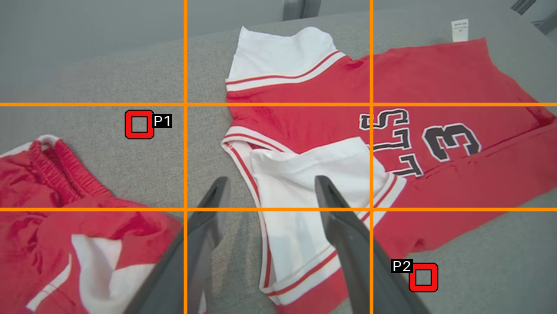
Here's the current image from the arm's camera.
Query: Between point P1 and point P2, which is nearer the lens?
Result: Measured from the camera, the closer of point P2 and point P1 is point P2.
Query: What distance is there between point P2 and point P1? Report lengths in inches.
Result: The 3D distance between point P2 and point P1 comes to 12.5 in.
